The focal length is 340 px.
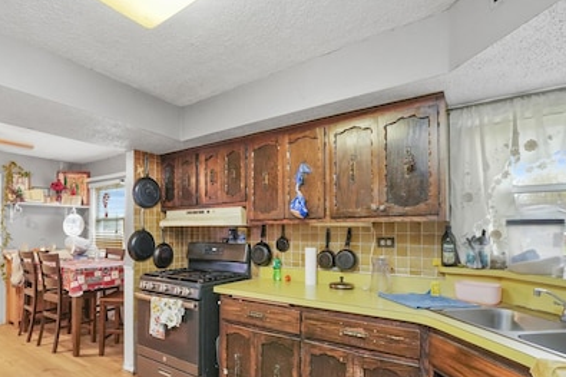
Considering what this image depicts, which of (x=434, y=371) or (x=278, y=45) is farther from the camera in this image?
(x=278, y=45)

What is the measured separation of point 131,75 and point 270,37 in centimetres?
101

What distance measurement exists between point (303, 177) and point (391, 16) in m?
1.06

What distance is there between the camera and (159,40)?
6.40ft

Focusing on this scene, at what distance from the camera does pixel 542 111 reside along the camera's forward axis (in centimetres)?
211

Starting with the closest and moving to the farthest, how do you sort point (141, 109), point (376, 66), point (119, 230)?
point (376, 66) → point (141, 109) → point (119, 230)

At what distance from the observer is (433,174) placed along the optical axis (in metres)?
2.08

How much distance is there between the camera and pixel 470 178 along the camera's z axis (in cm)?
225

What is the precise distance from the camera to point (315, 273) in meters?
2.58

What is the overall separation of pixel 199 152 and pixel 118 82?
90 cm

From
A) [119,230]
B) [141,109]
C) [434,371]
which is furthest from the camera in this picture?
[119,230]

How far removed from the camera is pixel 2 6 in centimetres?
157

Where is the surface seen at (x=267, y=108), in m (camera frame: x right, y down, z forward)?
(-0.13, -0.54, 2.44)

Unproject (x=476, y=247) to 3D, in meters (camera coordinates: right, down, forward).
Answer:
(1.15, 0.38, 2.17)

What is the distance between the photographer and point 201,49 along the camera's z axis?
206 centimetres

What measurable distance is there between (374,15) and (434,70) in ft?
1.37

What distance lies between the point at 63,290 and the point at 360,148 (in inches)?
136

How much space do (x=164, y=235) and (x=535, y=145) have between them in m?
2.88

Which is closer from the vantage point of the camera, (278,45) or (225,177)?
(278,45)

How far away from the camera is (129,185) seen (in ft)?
10.1

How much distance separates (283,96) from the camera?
7.80ft

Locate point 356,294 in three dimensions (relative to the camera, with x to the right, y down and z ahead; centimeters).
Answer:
(47, 72, 223)

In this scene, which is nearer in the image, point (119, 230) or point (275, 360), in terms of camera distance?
point (275, 360)
